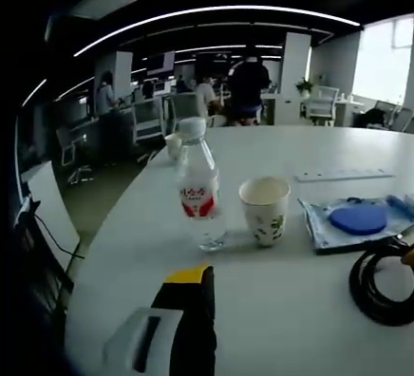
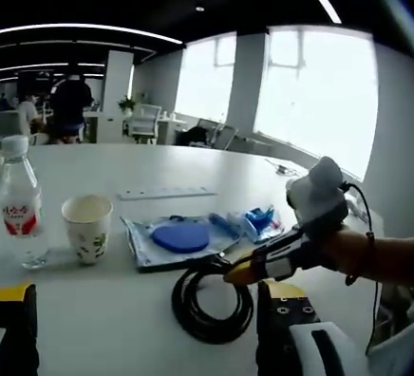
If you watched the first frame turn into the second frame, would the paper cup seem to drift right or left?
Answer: Left.
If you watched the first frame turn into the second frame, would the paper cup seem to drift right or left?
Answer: Left.
